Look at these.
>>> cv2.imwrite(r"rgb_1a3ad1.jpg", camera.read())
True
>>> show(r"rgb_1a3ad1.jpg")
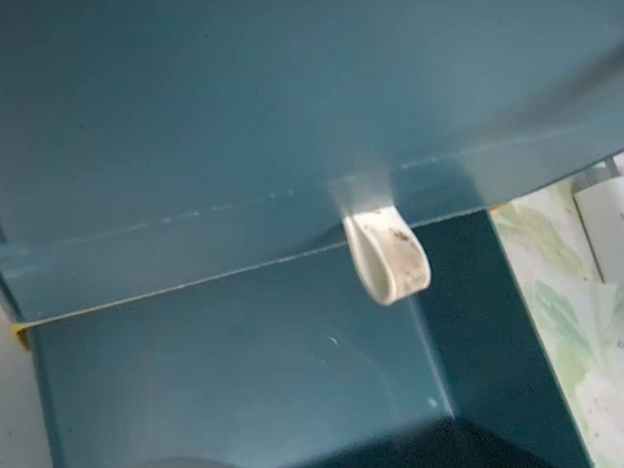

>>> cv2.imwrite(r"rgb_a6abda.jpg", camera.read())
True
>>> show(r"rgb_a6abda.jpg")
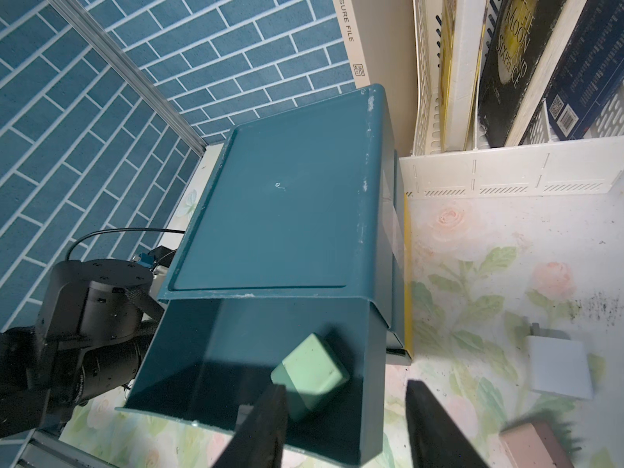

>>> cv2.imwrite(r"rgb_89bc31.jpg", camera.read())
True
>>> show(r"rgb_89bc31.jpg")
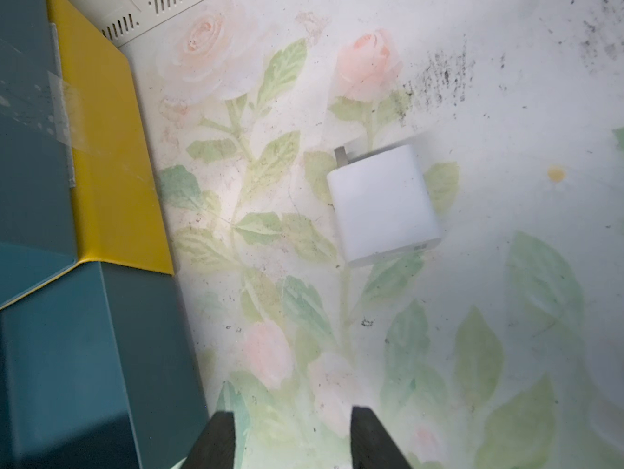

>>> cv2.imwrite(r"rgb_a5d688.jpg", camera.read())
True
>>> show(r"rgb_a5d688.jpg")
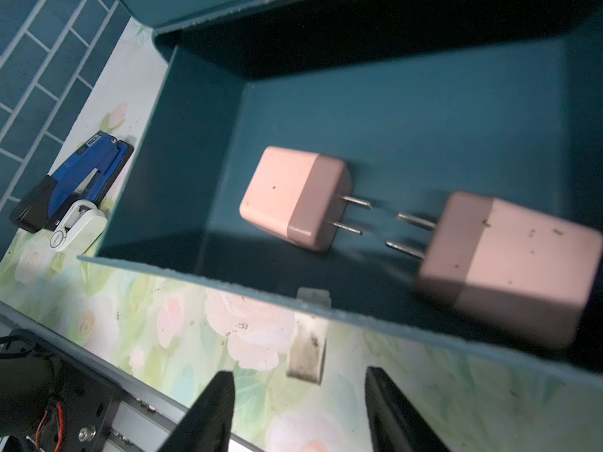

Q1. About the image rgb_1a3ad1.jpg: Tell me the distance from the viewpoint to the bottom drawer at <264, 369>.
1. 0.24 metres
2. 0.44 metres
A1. 1

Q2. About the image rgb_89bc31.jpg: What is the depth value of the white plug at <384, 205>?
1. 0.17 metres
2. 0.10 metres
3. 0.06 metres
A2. 1

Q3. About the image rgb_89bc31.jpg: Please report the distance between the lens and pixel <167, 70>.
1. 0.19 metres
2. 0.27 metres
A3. 2

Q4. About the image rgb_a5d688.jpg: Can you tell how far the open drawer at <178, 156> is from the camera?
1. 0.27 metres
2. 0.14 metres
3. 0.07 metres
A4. 2

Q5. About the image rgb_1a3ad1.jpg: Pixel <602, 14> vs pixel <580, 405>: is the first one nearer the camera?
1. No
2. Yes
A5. 2

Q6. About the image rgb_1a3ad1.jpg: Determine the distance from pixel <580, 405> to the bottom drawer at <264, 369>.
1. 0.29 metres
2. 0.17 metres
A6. 2

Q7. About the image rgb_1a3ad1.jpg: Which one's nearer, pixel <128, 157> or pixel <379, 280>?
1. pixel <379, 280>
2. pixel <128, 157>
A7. 2

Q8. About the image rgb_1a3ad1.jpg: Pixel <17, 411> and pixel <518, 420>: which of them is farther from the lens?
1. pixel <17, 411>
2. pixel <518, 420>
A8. 2

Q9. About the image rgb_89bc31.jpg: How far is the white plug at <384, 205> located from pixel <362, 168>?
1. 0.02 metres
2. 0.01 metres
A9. 1

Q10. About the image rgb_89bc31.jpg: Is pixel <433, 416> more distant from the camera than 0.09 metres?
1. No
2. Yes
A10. 2

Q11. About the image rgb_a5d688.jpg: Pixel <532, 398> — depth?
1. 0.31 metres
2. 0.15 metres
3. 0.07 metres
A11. 2

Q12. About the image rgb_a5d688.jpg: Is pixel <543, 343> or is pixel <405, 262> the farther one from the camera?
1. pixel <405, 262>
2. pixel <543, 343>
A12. 1

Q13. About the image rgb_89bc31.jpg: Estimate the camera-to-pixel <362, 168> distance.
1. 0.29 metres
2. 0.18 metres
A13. 2

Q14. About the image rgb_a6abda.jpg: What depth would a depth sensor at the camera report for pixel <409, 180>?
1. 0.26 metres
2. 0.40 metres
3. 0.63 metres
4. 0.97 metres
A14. 2

